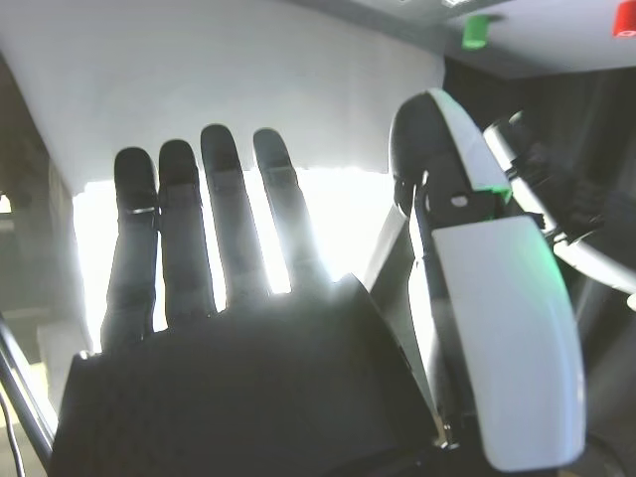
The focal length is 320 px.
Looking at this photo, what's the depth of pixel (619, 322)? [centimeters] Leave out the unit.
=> 74.4
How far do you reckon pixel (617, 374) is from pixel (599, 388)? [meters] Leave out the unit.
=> 0.057
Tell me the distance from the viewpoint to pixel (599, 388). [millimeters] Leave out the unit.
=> 780
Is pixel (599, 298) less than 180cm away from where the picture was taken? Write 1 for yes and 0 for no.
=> 1
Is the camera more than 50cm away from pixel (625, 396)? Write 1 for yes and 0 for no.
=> 1
